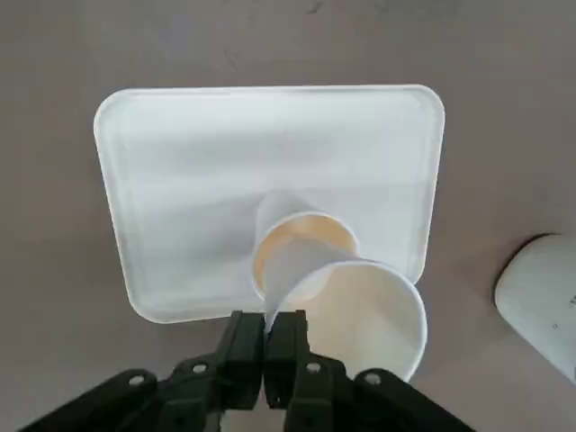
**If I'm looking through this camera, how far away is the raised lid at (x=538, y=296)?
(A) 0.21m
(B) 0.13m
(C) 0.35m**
C

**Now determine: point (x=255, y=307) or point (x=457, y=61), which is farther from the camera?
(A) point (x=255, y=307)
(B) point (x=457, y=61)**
A

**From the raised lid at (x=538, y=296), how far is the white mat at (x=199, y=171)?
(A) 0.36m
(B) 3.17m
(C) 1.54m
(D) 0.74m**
A

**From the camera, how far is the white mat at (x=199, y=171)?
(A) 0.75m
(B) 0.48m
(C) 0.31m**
C

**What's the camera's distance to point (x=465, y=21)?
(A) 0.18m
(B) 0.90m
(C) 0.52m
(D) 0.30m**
D

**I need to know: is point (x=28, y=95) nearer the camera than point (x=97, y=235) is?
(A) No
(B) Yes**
B

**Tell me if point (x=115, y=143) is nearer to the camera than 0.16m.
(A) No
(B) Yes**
A

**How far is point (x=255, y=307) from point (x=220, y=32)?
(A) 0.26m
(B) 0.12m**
A

